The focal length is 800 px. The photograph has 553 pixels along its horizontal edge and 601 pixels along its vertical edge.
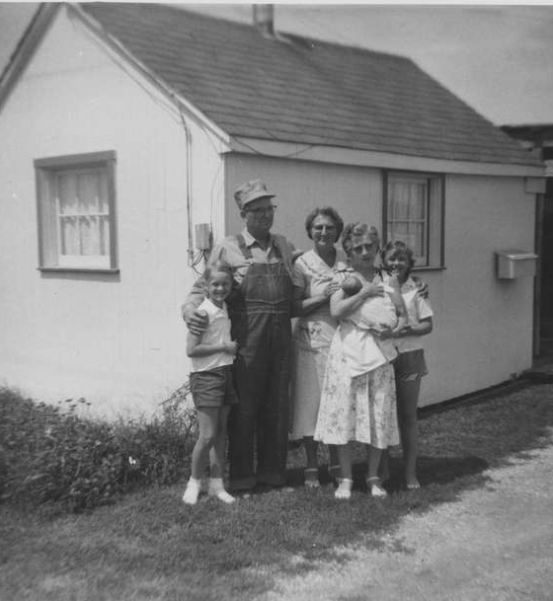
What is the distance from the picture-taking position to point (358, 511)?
447 cm

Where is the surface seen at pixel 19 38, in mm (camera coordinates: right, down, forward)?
(-1645, -1674, 5119)

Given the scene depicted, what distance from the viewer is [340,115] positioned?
22.8 feet

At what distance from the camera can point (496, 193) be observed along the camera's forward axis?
8.34 metres

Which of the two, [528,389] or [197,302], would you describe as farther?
[528,389]

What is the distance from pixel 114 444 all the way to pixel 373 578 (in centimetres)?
207

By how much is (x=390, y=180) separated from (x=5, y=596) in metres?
5.01

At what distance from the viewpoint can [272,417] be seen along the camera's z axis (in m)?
4.78

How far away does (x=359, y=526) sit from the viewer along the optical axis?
4.28 m

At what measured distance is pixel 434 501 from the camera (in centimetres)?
472

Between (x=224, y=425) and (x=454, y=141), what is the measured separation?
4.58 metres

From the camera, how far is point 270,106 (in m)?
6.33

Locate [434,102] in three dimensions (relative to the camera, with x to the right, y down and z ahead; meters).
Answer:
(1.73, -2.17, 8.70)

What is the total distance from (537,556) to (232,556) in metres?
1.52

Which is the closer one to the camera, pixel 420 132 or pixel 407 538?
pixel 407 538

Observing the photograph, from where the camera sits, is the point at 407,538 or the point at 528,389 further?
the point at 528,389

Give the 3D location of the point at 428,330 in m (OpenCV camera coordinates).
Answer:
(0.92, 0.18, 4.83)

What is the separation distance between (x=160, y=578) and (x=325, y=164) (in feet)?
12.5

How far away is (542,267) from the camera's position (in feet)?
34.6

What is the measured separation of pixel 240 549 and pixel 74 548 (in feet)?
2.73

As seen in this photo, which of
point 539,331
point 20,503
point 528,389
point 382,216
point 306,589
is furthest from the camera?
point 539,331

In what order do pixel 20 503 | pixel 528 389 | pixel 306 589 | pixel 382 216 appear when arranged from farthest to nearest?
1. pixel 528 389
2. pixel 382 216
3. pixel 20 503
4. pixel 306 589

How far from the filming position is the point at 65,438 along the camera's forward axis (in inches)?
200
